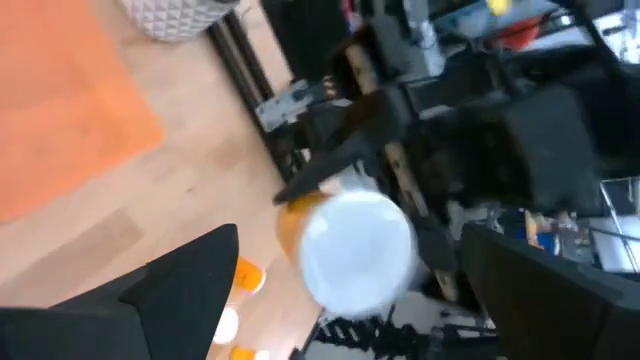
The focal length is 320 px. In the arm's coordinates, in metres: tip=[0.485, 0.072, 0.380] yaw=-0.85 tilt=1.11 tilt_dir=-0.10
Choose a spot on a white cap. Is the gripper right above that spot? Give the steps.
White cap: at (356, 250)
Where the gripper would land: (340, 240)
Gap right in the picture ≈ 0.007 m
Gap up in the picture ≈ -0.002 m
Picture right, in the arm's axes = (cos(yaw), sin(yaw)) = (cos(-0.85), sin(-0.85)) = (0.660, -0.751)
Picture up, in the arm's axes = (-sin(yaw), cos(yaw)) = (0.751, 0.660)
Move = gap right · picture right + gap up · picture up = 0.007 · (0.660, -0.751) + (-0.002) · (0.751, 0.660) = (0.003, -0.007) m
Goal = tip + move = (0.485, 0.072) + (0.003, -0.007) = (0.488, 0.065) m
Length of the move = √(0.003² + (-0.007)²) = 0.008 m
Lined up (within 0.02 m)? 0.008 < 0.02, so yes
